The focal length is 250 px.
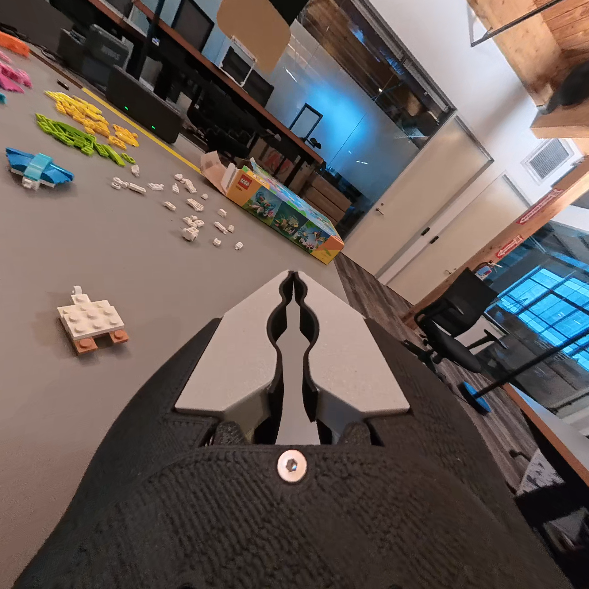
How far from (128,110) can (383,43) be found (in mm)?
3933

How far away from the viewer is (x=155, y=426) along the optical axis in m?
0.061

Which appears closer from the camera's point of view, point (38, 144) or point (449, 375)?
point (38, 144)

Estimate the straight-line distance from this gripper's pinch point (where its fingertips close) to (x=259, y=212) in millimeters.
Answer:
382

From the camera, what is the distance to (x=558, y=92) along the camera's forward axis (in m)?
2.950

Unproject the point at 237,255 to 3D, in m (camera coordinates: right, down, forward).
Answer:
(-0.077, -0.053, 0.333)

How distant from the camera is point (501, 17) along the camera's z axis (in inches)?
107.73

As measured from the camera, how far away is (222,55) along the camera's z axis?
2953mm

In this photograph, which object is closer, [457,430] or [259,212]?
[457,430]

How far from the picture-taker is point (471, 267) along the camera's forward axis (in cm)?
303.7

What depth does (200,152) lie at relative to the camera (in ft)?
1.971

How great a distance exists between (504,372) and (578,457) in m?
4.766

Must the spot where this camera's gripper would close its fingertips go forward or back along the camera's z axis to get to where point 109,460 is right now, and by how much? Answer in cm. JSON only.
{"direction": "back", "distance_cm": 9.9}

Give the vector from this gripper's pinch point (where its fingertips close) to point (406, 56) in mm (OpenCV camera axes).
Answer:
(1371, -2898, 2867)

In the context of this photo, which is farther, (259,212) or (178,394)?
(259,212)

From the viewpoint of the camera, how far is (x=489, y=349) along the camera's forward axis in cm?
457.5

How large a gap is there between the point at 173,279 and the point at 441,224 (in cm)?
469.4

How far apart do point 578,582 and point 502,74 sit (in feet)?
15.691

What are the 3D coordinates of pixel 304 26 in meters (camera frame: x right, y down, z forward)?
(0.113, -3.142, 2.901)

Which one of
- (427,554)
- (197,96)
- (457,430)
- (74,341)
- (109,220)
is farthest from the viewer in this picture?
(197,96)

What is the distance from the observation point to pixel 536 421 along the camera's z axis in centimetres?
97.0

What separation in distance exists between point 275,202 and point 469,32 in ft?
14.011

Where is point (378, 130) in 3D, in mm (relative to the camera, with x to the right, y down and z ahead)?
(1163, -2278, 3439)

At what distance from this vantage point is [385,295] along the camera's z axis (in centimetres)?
407.7

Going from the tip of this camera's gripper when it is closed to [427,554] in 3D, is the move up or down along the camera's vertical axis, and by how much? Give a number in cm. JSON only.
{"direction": "down", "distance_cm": 5.5}

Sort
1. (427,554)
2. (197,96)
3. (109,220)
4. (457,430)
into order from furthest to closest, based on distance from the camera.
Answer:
(197,96) > (109,220) > (457,430) > (427,554)

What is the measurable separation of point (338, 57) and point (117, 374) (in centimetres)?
420.5
